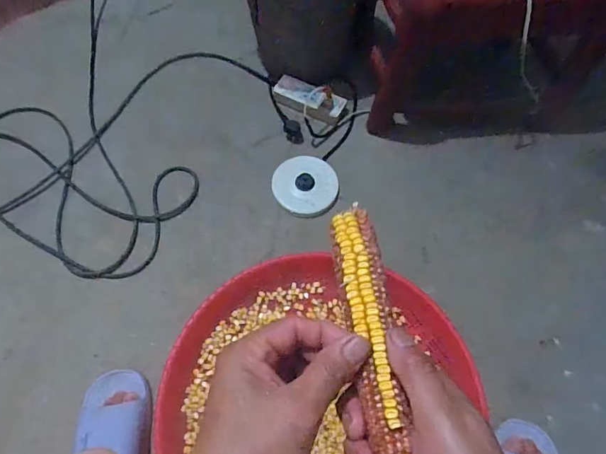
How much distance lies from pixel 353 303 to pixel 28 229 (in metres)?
0.718

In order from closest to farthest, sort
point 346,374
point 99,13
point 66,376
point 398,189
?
point 346,374 → point 66,376 → point 398,189 → point 99,13

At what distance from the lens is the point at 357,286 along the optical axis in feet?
0.937

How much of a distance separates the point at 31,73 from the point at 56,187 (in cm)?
46.3

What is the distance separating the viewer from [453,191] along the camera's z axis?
855 millimetres

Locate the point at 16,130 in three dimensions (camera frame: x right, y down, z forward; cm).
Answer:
(-60.1, -20.3, 90.3)

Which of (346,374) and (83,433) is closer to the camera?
(346,374)

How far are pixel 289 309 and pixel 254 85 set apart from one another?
496mm

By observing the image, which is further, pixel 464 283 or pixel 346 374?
pixel 464 283

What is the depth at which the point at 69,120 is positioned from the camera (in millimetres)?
1167

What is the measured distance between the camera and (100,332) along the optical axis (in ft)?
2.337

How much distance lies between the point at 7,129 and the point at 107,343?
52.2 cm

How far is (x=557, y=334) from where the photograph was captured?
2.411ft

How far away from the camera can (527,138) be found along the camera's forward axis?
0.850 m

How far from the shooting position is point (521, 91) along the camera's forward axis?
80.5 cm

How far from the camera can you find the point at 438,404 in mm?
233

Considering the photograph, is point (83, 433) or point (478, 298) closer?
point (83, 433)

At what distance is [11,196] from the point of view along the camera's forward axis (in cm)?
83.9

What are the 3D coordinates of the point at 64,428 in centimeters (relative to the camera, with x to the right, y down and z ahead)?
(-36.3, 30.8, 65.7)

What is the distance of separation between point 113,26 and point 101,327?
0.714 m

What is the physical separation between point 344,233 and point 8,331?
2.214ft

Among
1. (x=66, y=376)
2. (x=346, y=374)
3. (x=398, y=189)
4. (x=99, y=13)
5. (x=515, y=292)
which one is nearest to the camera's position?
(x=346, y=374)

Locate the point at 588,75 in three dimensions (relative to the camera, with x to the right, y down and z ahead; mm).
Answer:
(492, -262, 766)
